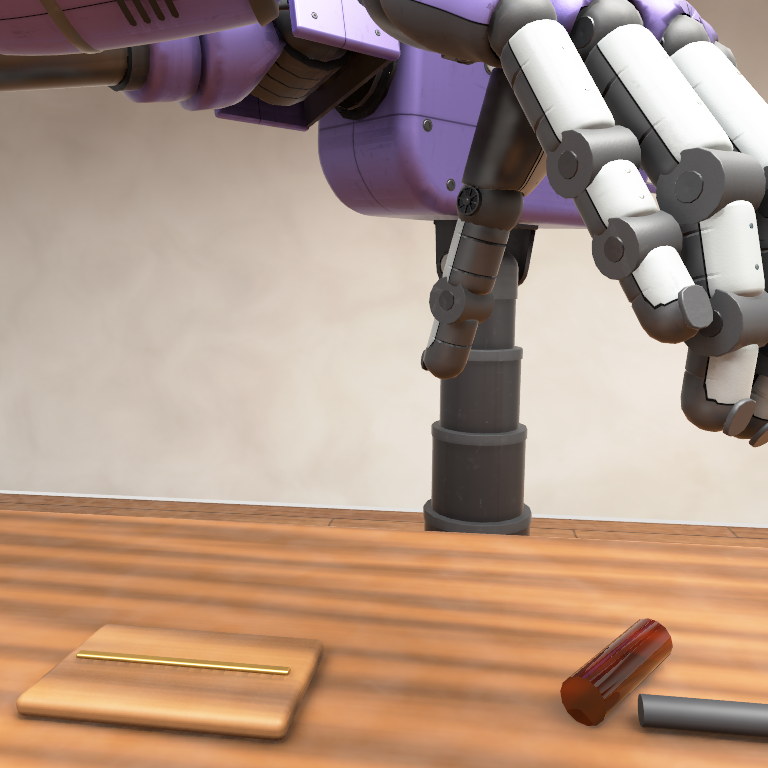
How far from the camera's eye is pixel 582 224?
1.039 meters

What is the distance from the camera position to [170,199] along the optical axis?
3.111 m

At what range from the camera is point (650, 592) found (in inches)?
20.78

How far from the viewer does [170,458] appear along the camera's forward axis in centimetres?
326.6

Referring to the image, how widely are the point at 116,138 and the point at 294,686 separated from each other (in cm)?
322.5

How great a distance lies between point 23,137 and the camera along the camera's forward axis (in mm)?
3181

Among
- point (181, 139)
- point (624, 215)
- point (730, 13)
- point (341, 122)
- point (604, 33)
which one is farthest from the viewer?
point (181, 139)

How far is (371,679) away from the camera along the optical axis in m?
0.409

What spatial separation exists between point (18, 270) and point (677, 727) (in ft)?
11.587

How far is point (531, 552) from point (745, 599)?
0.553 ft

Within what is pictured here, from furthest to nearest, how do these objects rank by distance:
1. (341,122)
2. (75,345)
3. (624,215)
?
(75,345)
(341,122)
(624,215)

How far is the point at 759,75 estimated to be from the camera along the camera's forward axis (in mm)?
2689

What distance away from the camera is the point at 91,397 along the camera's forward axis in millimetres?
3290

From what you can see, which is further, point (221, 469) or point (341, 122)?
point (221, 469)

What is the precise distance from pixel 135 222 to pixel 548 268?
1.848 metres

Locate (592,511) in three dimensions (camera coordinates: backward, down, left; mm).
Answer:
(-2995, 550, -900)

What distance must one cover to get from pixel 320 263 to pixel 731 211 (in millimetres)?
2871

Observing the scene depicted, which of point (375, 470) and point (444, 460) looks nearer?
point (444, 460)

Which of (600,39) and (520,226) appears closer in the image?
(600,39)

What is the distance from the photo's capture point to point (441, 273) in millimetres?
1044

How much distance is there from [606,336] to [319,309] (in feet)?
4.044

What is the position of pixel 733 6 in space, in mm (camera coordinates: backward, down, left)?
(-2674, -1454, -1346)

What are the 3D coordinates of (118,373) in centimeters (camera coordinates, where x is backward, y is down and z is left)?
(-325.3, -4.9, 124.4)
